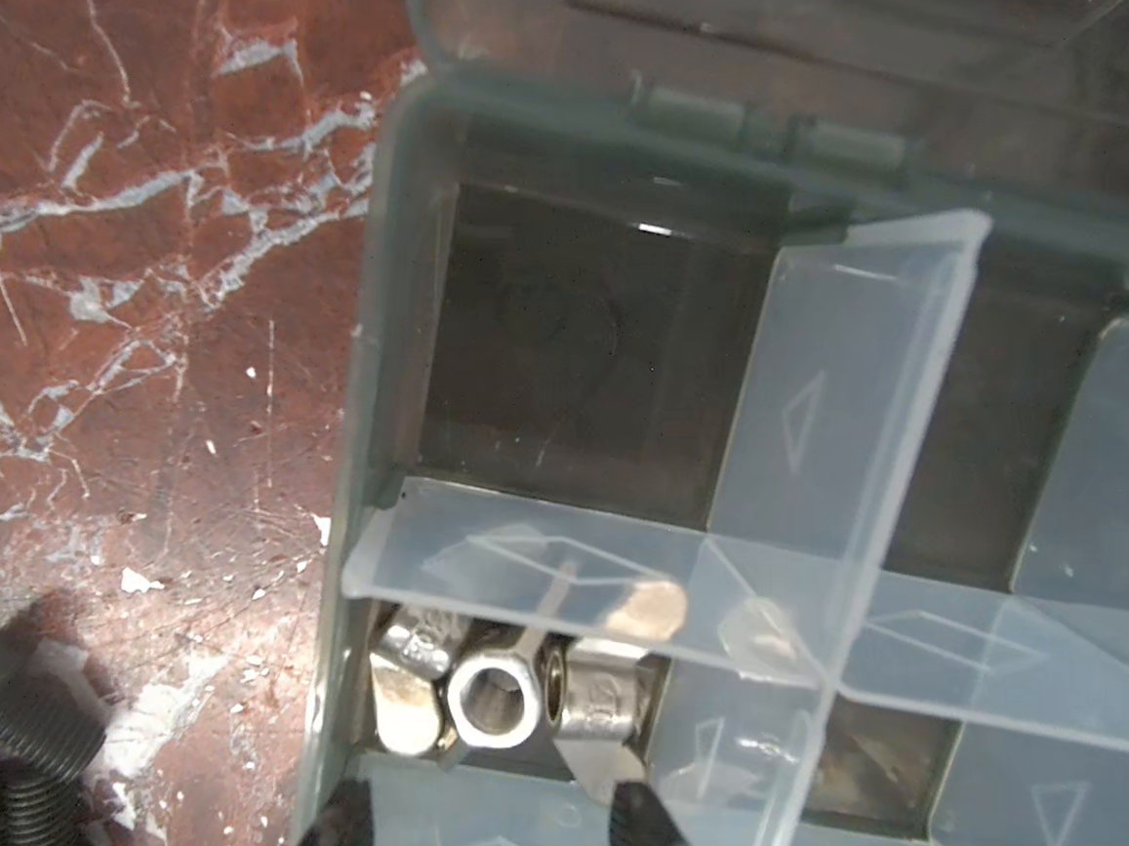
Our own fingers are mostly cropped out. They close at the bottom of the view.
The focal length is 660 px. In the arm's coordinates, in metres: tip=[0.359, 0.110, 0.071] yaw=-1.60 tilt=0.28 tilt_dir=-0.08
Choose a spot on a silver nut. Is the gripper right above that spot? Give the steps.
Silver nut: pixel (492, 704)
Going straight down, the gripper lands at: (488, 672)
Error right in the picture ≈ 0.000 m
Error up in the picture ≈ -0.009 m
Picture right, in the arm's axes = (cos(yaw), sin(yaw)) = (cos(-1.60), sin(-1.60)) = (-0.029, -1.000)
Picture up, in the arm's axes = (-sin(yaw), cos(yaw)) = (1.000, -0.029)
Move = error right × picture right + error up × picture up = 0.000 × (-0.029, -1.000) + (-0.009) × (1.000, -0.029) = (-0.009, 0.000) m
Goal = tip + move = (0.359, 0.110) + (-0.009, 0.000) = (0.350, 0.110) m
Distance to move = √((-0.009)² + 0.000²) = 0.009 m
Lined up (within 0.02 m)? 0.009 < 0.02, so yes
